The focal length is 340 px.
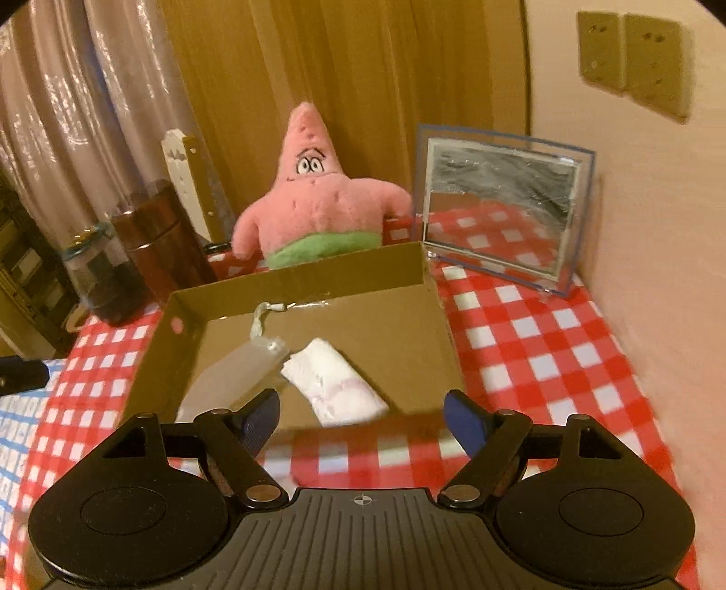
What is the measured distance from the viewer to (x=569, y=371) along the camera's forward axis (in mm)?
295

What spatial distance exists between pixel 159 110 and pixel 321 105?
115.0cm

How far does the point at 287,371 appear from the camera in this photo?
0.33 metres

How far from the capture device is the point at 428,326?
0.37 metres

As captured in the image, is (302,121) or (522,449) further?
(302,121)

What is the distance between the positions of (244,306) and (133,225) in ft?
0.65

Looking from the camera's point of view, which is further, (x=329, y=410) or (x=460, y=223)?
(x=460, y=223)

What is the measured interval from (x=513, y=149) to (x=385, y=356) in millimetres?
272

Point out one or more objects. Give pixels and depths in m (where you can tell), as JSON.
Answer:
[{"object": "clear-framed mirror", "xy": [499, 208]}, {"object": "folded white cloth", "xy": [336, 381], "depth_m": 0.311}, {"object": "brown metal canister", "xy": [159, 235], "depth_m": 0.394}, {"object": "glass jar", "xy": [100, 276]}, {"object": "translucent mesh pouch", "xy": [227, 377]}, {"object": "pink star plush", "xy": [313, 204], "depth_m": 0.375}]

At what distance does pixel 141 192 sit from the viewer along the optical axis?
1.285 ft

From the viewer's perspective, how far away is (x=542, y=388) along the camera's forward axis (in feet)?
0.95

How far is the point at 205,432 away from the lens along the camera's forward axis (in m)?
0.09

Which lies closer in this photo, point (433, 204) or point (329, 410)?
point (329, 410)

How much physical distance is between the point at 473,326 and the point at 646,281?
0.661 ft

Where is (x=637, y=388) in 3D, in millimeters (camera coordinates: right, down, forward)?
(281, 77, 257)

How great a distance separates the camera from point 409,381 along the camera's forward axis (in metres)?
0.33

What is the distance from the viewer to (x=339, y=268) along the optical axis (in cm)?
40.0

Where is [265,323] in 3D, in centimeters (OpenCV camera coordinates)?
(-12.5, 1.2, 42.1)
